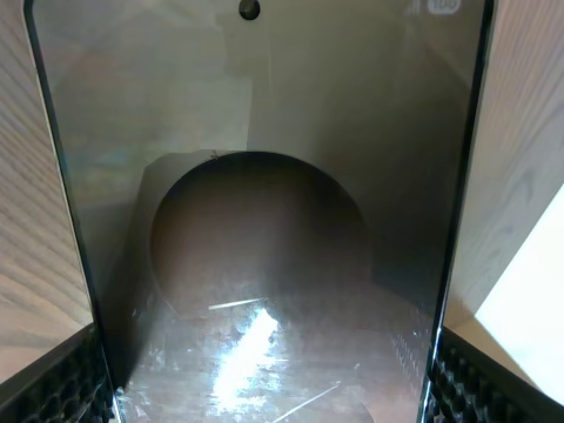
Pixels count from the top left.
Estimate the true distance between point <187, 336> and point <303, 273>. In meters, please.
Roughly 0.031 meters in a straight line.
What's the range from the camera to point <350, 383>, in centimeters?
About 9.2 centimeters from the camera.
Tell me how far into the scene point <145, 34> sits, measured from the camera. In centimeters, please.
Depth: 6.7 centimeters.
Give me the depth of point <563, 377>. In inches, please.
Depth: 31.3 inches.
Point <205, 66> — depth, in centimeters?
About 6.9 centimeters.
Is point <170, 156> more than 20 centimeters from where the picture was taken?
No.
